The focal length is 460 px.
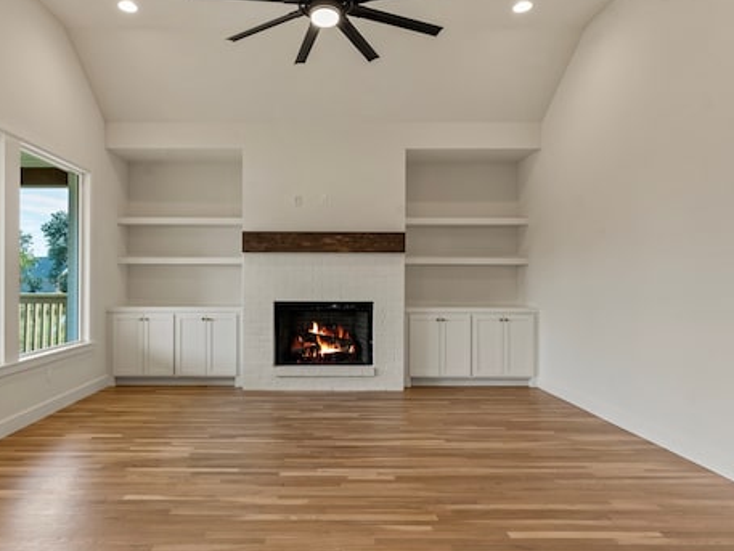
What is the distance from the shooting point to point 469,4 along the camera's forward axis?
4186 millimetres

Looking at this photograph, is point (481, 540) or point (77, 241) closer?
point (481, 540)

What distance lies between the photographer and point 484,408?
457cm

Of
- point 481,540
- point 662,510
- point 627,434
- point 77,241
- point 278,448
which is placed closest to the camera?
point 481,540

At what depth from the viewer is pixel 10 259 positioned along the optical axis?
3396 millimetres

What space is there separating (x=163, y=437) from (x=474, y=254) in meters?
4.33

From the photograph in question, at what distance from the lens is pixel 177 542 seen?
2000 millimetres

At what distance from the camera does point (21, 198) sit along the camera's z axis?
3.59 meters

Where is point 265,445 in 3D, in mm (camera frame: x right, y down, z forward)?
(-758, 1260, 3318)

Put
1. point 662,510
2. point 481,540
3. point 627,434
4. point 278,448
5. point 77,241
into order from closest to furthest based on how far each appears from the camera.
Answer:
point 481,540 < point 662,510 < point 278,448 < point 627,434 < point 77,241

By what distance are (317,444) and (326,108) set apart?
364 cm

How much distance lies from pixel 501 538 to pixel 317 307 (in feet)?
11.4

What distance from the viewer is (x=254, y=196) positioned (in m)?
5.24

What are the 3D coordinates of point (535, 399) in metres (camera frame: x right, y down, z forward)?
(1.74, 1.30, 4.99)

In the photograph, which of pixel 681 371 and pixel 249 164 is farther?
pixel 249 164

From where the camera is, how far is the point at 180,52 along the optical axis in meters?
4.51

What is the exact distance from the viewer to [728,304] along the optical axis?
308cm

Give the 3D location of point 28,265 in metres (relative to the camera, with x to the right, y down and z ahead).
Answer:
(-3.00, -0.09, 3.78)

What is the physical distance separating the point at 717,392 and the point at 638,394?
29.4 inches

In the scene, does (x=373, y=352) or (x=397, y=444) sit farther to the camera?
(x=373, y=352)

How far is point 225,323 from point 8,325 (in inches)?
87.4

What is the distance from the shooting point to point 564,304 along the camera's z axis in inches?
197

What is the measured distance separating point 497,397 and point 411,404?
3.26 ft
